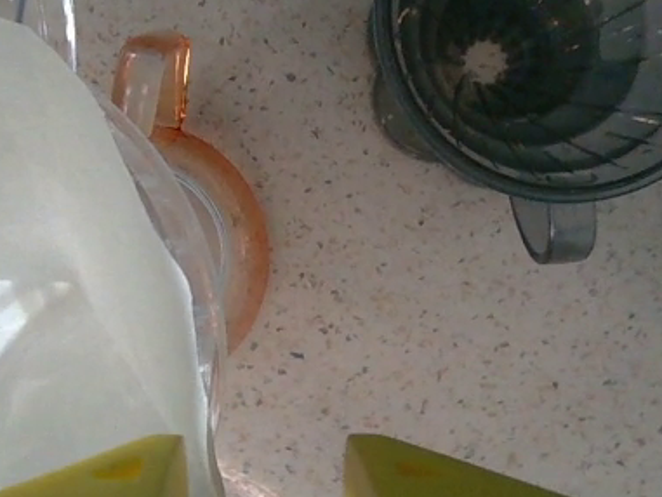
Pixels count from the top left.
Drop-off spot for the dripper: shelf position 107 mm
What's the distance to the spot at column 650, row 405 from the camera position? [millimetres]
288
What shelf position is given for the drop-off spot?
107 mm
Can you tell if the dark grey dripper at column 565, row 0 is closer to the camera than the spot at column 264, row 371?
yes
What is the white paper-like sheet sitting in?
The white sheet is sitting inside a clear, see-through holder.
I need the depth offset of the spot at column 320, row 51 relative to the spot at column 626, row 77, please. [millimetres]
42
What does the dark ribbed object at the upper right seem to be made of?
It seems to be made of see-through tinted plastic or glass.
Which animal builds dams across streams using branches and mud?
The beaver
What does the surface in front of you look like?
A pale, speckled countertop
